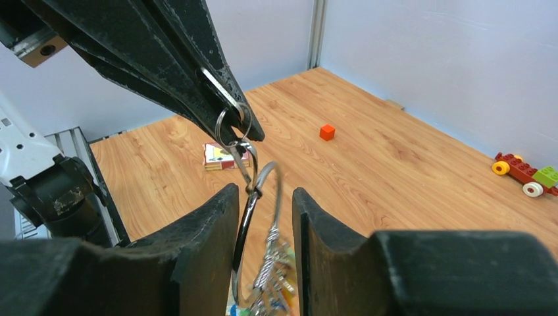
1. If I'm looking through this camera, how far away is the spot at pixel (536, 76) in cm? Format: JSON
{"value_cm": 52}
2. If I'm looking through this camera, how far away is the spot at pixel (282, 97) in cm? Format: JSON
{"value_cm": 79}
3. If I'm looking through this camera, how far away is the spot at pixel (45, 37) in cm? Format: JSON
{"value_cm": 12}
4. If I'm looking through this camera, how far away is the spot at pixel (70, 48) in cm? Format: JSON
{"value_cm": 57}
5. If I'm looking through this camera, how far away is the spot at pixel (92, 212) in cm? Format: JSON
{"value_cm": 44}
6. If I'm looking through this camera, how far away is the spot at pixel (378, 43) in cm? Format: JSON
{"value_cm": 76}
